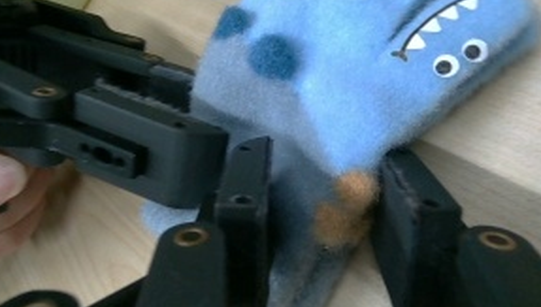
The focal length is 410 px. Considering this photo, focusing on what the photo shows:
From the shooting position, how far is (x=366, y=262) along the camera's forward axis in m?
0.108

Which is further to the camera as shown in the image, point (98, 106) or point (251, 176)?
point (98, 106)

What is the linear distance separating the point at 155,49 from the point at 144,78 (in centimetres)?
5.9

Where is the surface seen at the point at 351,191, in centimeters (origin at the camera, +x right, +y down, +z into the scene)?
(1.8, 0.8, 9.2)

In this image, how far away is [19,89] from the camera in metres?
0.103

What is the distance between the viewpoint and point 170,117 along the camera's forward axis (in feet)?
0.341

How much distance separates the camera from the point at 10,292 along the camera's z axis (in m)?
0.207

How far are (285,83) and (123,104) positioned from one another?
0.045m

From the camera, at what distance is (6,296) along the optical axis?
0.209m

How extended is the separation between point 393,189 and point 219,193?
3.3cm

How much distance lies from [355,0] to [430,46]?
2.7 cm

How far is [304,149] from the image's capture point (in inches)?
4.37

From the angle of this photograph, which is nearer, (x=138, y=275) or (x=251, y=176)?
(x=251, y=176)

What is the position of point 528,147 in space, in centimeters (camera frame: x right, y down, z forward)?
(6.0, -0.1, 9.4)

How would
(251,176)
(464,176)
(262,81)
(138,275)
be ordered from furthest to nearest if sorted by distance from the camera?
(138,275)
(262,81)
(464,176)
(251,176)

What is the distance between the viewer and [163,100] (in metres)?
0.141

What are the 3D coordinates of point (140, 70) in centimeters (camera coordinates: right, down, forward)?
(-4.4, -2.8, 14.0)

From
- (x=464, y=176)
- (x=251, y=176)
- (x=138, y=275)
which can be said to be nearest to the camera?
(x=251, y=176)

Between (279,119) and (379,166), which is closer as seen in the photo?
(379,166)

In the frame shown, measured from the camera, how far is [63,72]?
149 mm

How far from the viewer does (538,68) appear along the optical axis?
0.317 feet

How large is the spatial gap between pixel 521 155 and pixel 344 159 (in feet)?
0.135

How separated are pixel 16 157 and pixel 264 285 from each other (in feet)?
0.314
